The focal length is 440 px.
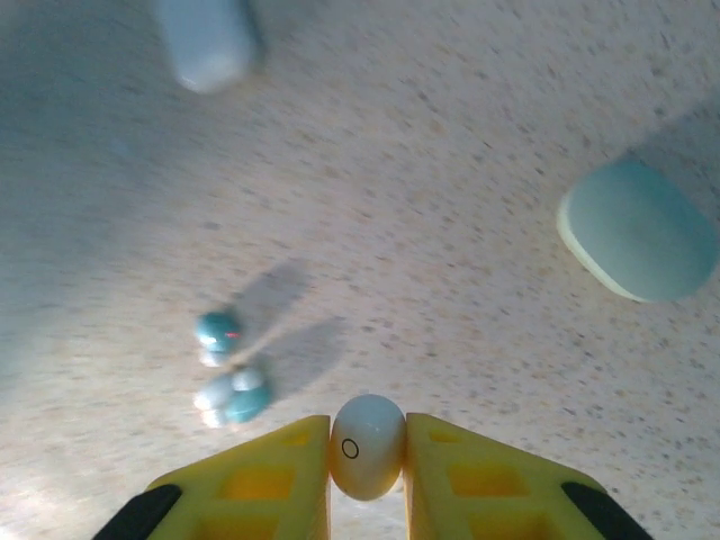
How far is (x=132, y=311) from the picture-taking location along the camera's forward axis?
0.238m

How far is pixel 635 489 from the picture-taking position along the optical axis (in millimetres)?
188

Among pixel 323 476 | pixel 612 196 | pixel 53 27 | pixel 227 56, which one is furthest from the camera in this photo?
pixel 53 27

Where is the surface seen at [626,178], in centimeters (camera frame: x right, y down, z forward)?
(10.1, -3.7, 16.8)

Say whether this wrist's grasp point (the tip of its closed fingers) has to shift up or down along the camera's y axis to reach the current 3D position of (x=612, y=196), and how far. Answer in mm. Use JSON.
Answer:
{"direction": "up", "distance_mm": 65}

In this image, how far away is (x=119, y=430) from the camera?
23.9 centimetres

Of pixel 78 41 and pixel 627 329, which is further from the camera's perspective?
pixel 78 41

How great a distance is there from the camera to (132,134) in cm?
24.0

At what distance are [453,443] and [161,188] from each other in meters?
0.216

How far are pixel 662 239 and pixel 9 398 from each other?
341 millimetres

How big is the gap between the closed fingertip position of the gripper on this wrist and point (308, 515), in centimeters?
3.7

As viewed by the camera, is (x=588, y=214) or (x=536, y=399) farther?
(x=536, y=399)

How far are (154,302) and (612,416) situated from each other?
0.754ft

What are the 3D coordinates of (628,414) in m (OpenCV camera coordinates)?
(0.115, 0.061, 0.189)

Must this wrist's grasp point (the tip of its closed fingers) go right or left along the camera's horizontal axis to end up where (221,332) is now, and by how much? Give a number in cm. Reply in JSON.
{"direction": "left", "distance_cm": 7.0}

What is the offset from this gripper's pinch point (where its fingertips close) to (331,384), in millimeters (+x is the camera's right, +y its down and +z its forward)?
(-16, 19, 122)

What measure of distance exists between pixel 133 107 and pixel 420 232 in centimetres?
17.2

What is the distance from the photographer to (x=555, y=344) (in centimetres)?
19.5

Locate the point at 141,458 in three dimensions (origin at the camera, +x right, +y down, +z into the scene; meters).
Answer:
(-0.119, 0.099, 0.236)

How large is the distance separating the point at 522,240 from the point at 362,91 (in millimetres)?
104

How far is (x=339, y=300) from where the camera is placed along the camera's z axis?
0.706 ft

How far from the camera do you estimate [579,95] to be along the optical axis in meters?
0.195

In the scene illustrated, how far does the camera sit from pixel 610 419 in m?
0.190

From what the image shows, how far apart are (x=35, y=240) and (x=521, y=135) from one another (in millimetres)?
270

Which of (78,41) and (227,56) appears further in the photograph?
(78,41)

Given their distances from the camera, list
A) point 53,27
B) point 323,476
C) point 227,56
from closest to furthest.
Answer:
point 323,476 → point 227,56 → point 53,27

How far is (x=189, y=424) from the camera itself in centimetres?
23.0
